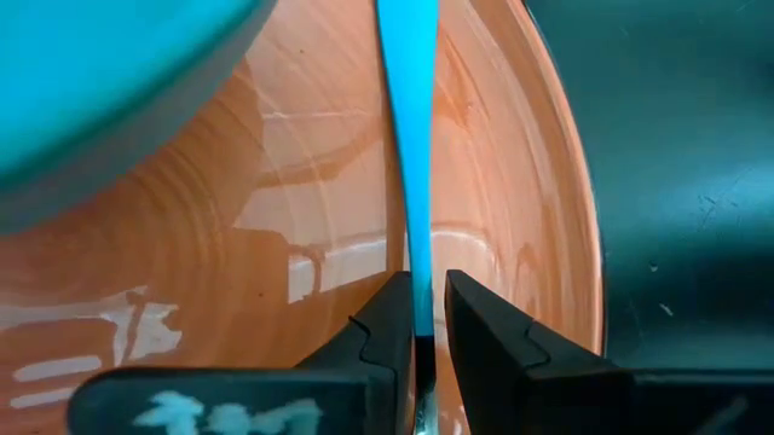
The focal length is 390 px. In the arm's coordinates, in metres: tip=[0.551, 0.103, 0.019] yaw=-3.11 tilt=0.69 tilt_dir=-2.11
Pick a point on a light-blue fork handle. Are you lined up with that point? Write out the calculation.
Light-blue fork handle: at (405, 157)
Spot straight below the gripper: (426, 284)
Gap right in the image ≈ -0.010 m
Gap up in the image ≈ 0.034 m
Image right, in the arm's axes = (cos(yaw), sin(yaw)) = (cos(-3.11), sin(-3.11)) = (-1.000, -0.032)
Image up, in the arm's axes = (-sin(yaw), cos(yaw)) = (0.032, -1.000)
Move = gap right · image right + gap up · image up = -0.010 · (-1.000, -0.032) + 0.034 · (0.032, -1.000) = (0.011, -0.034) m
Goal = tip + move = (0.551, 0.103) + (0.011, -0.034) = (0.562, 0.069) m
Distance to move = √(0.011² + (-0.034)²) = 0.036 m
Lined up (within 0.02 m)? 0.036 ≥ 0.02, so no
